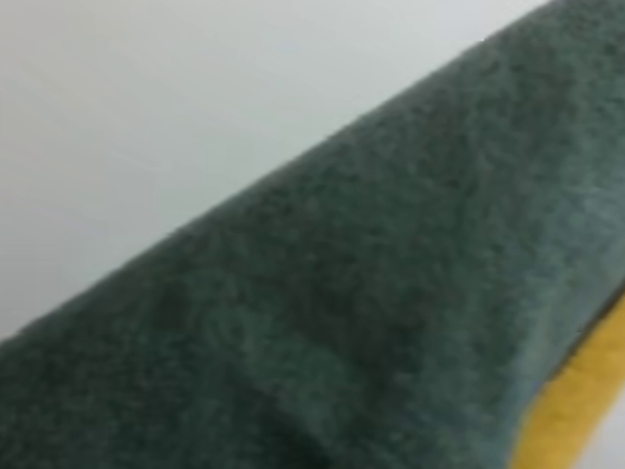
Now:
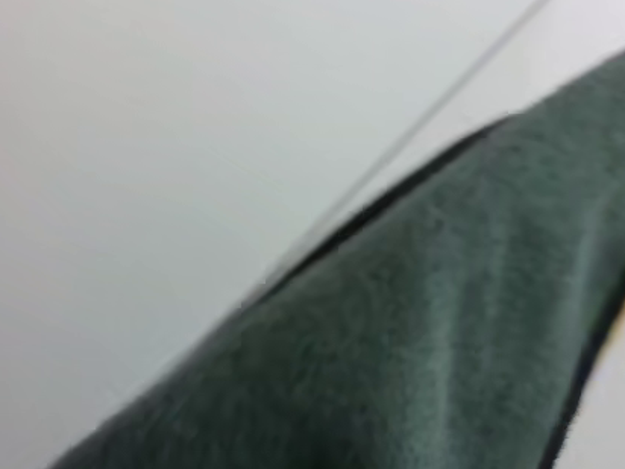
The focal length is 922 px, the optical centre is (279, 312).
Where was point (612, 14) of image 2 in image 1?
out of view
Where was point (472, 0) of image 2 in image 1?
out of view
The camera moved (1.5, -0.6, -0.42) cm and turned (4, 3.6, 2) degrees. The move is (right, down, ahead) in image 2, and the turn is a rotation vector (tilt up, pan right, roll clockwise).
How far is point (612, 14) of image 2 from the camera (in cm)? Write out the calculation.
In image 1: out of view, so can't triangulate
Depth ≈ 71.9 cm
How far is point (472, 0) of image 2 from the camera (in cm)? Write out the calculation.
In image 1: out of view, so can't triangulate
Depth ≈ 59.4 cm
